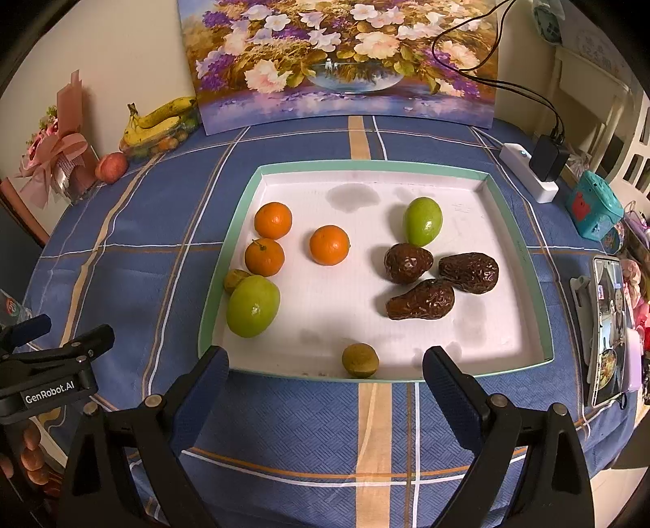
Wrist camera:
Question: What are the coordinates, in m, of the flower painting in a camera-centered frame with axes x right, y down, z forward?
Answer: (-0.051, -0.367, 0.314)

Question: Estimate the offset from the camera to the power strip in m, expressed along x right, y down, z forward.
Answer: (0.301, -0.197, 0.273)

